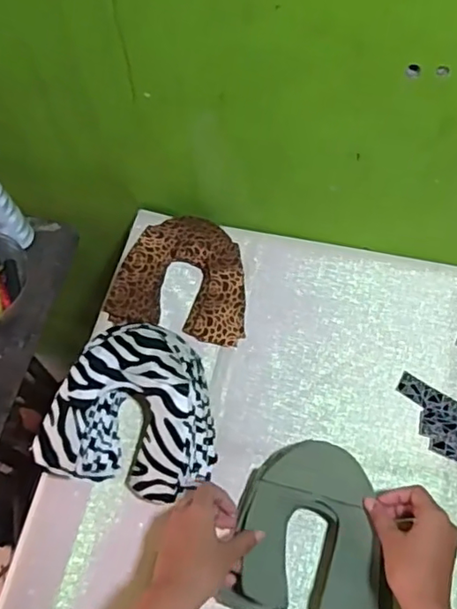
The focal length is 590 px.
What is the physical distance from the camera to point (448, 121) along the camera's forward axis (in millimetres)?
535

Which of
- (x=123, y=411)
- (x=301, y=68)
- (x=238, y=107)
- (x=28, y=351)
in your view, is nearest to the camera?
(x=301, y=68)

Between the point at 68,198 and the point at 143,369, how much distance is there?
1.121 ft

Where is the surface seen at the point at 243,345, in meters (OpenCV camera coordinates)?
(0.018, 0.050, 0.705)

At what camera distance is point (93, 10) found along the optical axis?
0.525 meters

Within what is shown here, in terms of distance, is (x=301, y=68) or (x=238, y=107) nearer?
(x=301, y=68)

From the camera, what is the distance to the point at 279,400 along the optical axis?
0.676m

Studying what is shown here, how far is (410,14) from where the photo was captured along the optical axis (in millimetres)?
453

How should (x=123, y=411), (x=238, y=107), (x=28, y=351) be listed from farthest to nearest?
(x=28, y=351) → (x=123, y=411) → (x=238, y=107)

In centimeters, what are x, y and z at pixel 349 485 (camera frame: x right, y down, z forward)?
(12.5, 18.5, 59.8)

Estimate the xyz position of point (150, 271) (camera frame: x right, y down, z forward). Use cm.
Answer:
(-9.4, -4.1, 72.1)

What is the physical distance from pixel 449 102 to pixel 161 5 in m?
0.268

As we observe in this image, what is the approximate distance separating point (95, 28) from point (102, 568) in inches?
20.69

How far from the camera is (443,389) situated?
2.193 ft

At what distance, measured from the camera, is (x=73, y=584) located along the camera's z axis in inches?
23.66

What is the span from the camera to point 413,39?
0.471m

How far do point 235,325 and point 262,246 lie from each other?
0.120 metres

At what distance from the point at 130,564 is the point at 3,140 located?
0.537 meters

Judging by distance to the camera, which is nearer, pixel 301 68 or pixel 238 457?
pixel 301 68

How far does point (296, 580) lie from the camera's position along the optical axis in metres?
0.592

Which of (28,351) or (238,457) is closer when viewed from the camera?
(238,457)

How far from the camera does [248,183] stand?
2.297ft

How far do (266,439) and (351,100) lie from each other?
0.370 metres
